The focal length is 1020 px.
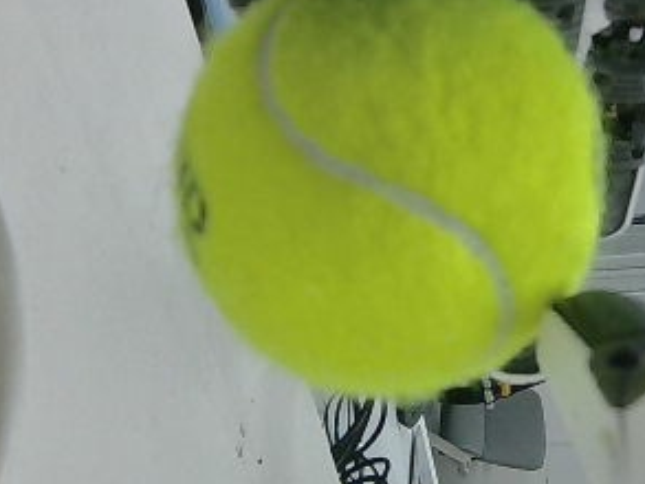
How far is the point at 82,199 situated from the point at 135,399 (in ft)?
0.32

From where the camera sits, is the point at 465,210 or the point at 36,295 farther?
the point at 36,295

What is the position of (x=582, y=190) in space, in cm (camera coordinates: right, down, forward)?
(2.9, -0.6, 11.1)

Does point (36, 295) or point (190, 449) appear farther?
point (190, 449)

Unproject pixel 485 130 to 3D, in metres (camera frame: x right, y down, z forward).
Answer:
(0.017, -0.011, 0.104)

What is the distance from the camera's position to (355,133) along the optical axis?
103mm

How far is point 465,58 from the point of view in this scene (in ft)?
0.34

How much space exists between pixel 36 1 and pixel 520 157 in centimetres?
33.7

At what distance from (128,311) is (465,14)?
375 mm

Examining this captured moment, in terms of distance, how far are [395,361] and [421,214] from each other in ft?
0.06

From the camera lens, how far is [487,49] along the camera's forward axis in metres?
0.10

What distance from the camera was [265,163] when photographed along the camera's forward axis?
0.11 meters

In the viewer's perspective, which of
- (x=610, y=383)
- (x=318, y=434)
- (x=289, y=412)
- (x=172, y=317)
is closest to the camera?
(x=610, y=383)

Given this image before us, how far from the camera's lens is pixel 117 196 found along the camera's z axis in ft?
1.51

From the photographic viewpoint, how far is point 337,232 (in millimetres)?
105

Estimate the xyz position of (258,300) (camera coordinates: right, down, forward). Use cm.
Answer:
(-0.7, 0.6, 11.2)

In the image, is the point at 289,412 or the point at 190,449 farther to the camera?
the point at 289,412

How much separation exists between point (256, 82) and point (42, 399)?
30.5cm

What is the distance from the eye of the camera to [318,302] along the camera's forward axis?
10.8 cm

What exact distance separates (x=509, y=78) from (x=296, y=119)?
0.02 metres

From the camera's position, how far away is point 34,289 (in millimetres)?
387

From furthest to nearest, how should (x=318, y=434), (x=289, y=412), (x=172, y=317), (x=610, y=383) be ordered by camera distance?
(x=318, y=434)
(x=289, y=412)
(x=172, y=317)
(x=610, y=383)

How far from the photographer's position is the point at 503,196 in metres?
0.10
